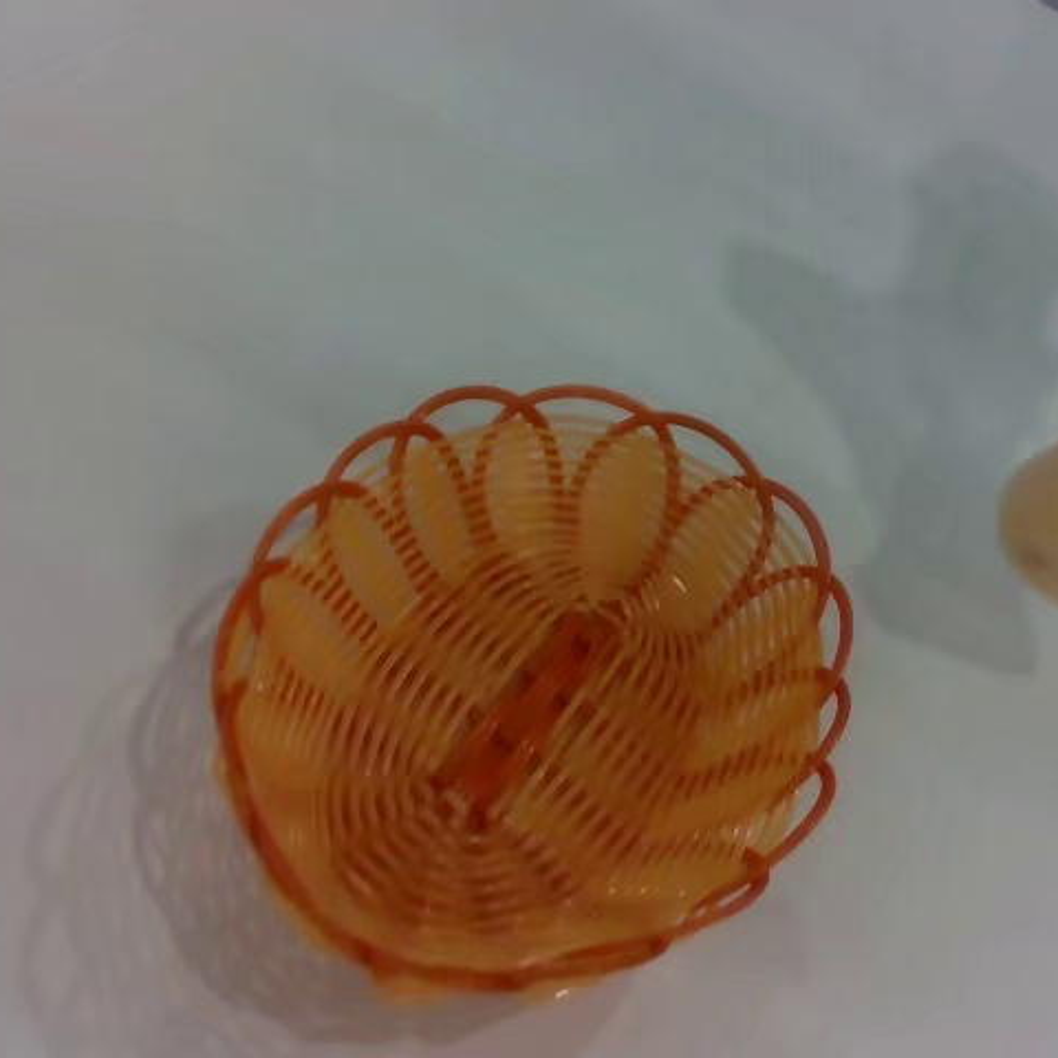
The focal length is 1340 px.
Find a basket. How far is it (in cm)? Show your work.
Position in the image: (530, 684)
Edges: (214, 688), (845, 688)
Size in the image = 845 - 214 = 631 px
Actual size ~ 14.9 cm
Distance from the camera = focal length * actual size / size in the image = 1340 * 14.9 / 631 = 31.6 cm
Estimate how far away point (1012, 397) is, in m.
0.514
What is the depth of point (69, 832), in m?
0.291
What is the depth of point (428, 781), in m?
0.313
